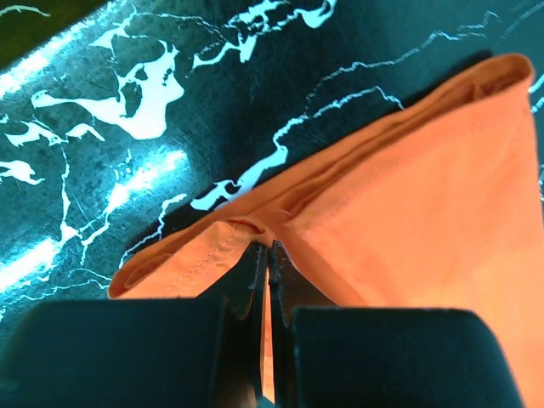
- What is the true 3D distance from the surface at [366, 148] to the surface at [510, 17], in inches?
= 3.0
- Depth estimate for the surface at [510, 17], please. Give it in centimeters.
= 13.5
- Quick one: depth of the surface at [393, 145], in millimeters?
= 152
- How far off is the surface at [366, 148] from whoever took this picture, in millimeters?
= 154
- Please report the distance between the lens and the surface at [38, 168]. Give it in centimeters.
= 13.9
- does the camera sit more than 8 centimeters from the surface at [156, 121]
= Yes.
